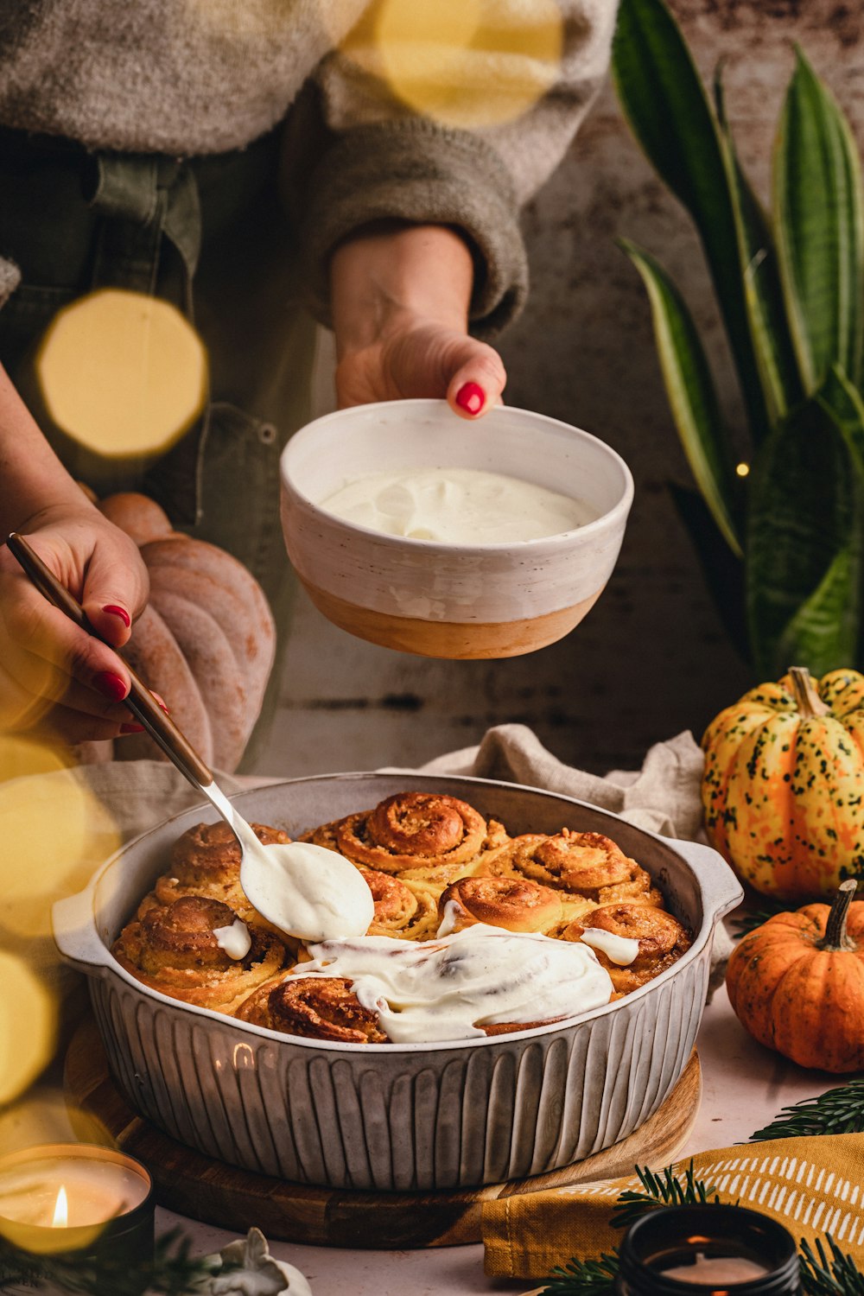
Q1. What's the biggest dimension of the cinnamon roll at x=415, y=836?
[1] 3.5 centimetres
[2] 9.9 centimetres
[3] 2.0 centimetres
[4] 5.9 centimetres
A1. [2]

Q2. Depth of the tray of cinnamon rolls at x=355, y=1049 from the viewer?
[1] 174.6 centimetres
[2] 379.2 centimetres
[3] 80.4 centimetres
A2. [3]

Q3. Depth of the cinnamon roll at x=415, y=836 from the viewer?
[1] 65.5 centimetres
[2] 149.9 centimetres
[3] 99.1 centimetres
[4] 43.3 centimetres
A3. [3]

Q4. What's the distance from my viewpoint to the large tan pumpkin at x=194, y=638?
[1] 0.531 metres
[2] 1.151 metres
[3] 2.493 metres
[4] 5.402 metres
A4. [2]

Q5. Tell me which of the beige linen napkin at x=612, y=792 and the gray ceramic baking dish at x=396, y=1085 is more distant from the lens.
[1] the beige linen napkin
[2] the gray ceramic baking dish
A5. [1]

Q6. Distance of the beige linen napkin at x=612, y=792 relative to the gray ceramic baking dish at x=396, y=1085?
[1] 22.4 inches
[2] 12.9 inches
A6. [2]

